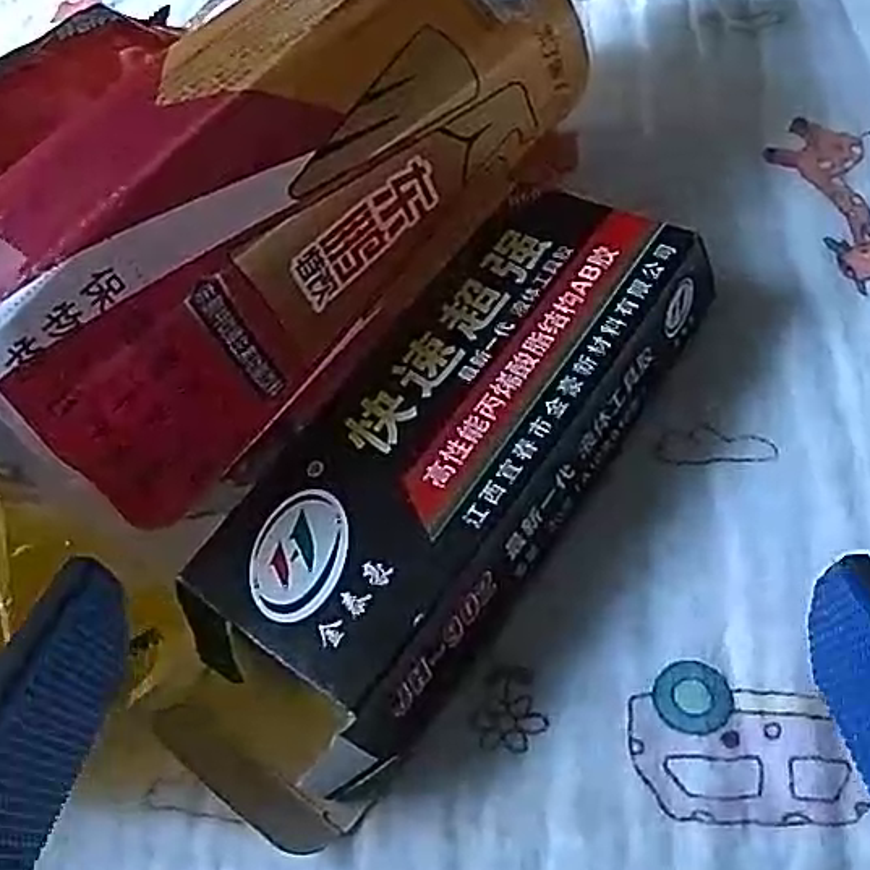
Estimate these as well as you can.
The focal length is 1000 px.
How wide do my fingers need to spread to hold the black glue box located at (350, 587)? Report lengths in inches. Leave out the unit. 1.9
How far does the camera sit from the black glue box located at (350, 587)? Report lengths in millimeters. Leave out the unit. 158
